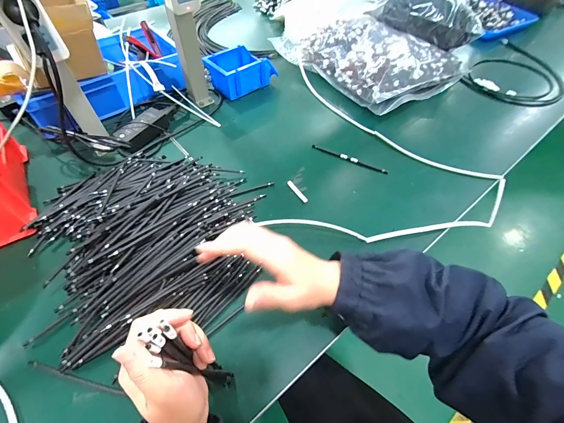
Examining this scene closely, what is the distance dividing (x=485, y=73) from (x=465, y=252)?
0.93 meters

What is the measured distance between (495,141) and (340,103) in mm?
436

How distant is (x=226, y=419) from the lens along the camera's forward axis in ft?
1.08

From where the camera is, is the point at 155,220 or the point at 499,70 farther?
the point at 499,70

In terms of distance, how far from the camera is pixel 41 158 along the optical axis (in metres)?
0.59

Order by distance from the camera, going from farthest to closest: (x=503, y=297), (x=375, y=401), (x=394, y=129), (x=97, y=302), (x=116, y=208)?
(x=394, y=129)
(x=375, y=401)
(x=116, y=208)
(x=97, y=302)
(x=503, y=297)

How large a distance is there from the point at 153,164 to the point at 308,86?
0.44 meters

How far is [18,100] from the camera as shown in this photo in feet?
1.90

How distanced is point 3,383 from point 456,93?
3.361 ft

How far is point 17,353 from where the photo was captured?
0.37 meters

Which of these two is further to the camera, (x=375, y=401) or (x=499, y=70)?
(x=499, y=70)

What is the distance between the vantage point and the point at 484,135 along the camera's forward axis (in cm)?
78.7

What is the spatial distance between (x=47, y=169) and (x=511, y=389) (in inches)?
30.14

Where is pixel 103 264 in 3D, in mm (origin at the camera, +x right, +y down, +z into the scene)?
(-234, 70, 387)

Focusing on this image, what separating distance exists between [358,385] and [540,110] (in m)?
0.74

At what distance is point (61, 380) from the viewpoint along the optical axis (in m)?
0.35

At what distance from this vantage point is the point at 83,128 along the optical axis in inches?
22.47

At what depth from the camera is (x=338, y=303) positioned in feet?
1.05

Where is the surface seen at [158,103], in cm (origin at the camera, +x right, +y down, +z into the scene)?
(-28.4, -24.7, 67.5)

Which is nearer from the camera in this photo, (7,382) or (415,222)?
(7,382)

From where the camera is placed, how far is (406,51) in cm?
69.0

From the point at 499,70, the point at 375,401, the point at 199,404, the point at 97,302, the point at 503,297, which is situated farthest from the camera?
the point at 499,70

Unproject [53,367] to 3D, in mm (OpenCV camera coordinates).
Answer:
(-281, 191, 361)
